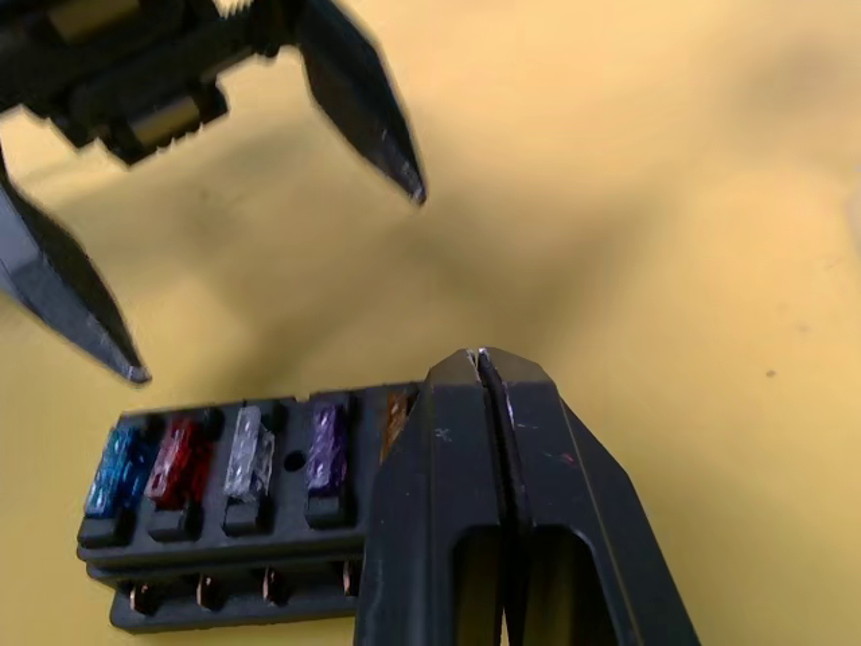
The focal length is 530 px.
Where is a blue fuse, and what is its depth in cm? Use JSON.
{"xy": [117, 485], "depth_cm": 11.6}
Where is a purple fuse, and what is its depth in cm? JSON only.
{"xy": [327, 456], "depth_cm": 11.2}
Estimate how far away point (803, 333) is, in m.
0.144
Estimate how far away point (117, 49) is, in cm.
12.3
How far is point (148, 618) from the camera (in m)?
0.117
